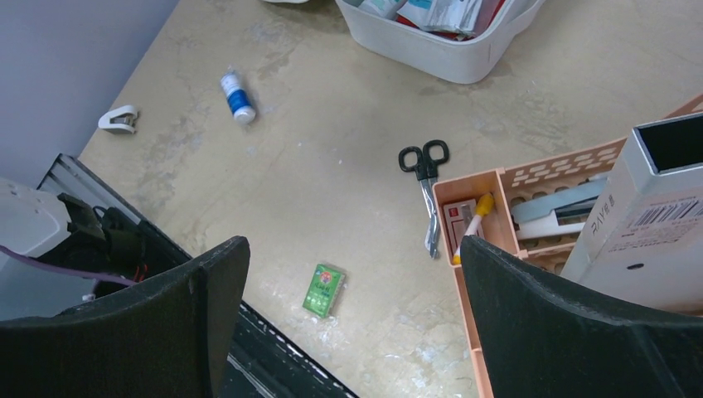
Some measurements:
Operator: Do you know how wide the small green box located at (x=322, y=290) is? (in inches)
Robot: 1.4 inches.
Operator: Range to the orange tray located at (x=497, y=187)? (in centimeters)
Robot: 35.1 centimeters.
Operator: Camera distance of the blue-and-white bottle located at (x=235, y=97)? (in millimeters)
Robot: 541 millimeters.
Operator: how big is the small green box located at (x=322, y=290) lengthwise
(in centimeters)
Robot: 6.0 centimeters.
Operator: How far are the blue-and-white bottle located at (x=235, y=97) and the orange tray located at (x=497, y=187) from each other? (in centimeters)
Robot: 40.0 centimeters.
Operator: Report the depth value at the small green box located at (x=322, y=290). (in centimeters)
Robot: 44.2 centimeters.
